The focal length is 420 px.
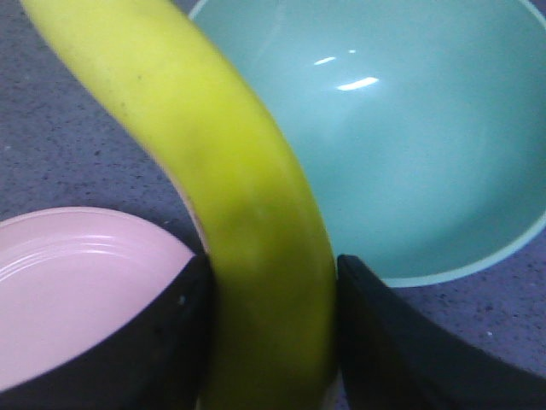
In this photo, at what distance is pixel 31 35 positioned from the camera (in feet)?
1.067

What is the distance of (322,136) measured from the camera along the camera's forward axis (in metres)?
0.285

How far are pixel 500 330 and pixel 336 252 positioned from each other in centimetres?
10.8

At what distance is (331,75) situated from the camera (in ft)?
0.965

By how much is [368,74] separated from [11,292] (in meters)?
0.263

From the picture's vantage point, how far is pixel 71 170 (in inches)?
11.02

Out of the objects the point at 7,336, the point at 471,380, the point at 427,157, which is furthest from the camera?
the point at 427,157

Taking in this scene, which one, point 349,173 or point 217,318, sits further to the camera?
point 349,173

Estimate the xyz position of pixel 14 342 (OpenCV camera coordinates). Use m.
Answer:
(-0.144, 0.085, 0.235)

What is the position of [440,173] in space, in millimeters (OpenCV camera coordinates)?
(104, -9, 262)

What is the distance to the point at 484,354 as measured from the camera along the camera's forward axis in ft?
0.234

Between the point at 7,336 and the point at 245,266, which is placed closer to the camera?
the point at 245,266

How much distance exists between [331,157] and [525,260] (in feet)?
0.449

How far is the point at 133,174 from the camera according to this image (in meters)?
0.280

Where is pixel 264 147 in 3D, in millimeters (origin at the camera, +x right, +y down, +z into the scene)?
(-2, -10, 101)

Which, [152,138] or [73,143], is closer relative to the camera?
[152,138]

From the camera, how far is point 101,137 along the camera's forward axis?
291mm

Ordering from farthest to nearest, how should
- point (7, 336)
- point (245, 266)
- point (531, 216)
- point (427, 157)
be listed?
1. point (427, 157)
2. point (7, 336)
3. point (531, 216)
4. point (245, 266)

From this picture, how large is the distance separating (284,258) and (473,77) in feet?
0.703

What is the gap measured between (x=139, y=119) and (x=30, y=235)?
0.188 metres

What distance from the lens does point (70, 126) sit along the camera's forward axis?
293 millimetres

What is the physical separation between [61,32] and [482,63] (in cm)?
23.0

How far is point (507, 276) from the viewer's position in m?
0.262
